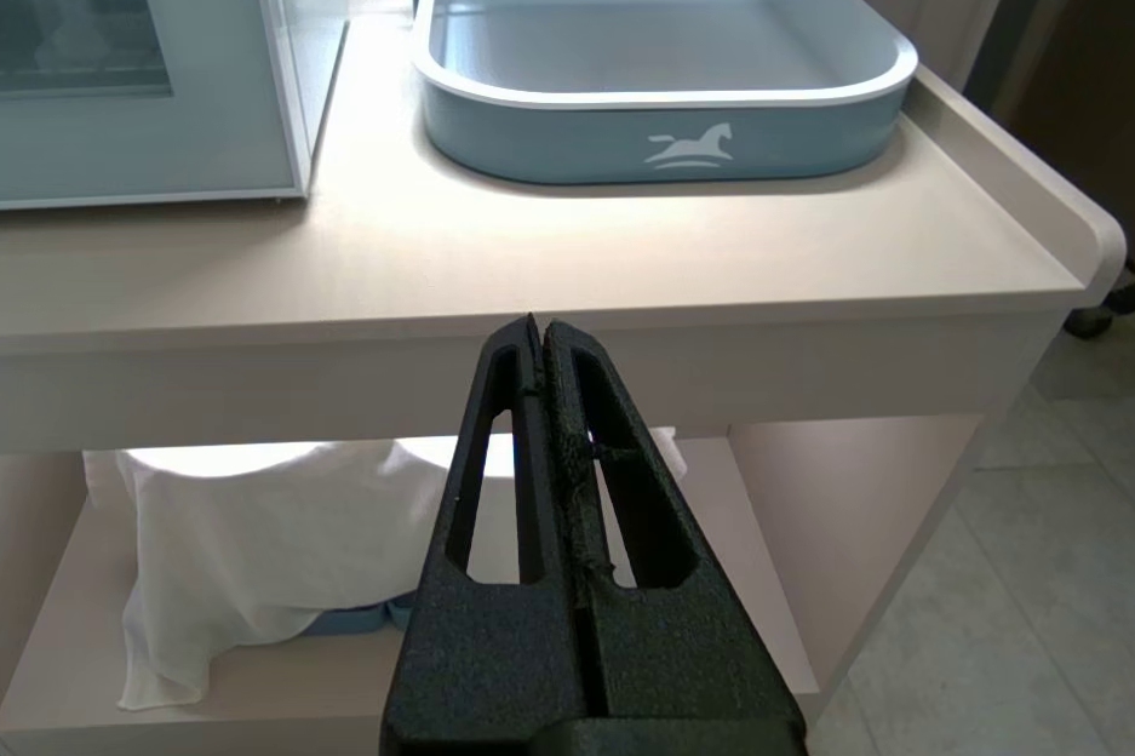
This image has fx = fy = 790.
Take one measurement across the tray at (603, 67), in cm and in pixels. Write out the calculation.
Real size ≈ 32.4 cm
Endpoints: (417, 67), (916, 67)
Size in pixels = 916 - 417 = 499 px
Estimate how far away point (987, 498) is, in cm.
141.9
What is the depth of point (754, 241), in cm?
46.4
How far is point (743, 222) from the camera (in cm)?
48.0
